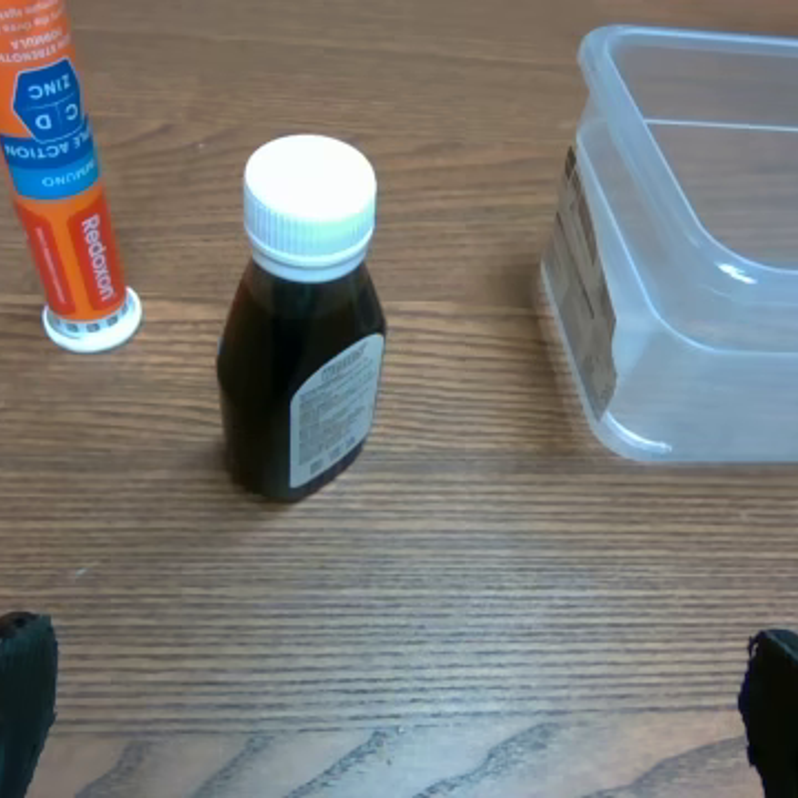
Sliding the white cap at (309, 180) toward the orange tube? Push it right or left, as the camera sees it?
left
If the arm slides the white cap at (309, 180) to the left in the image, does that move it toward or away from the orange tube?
toward
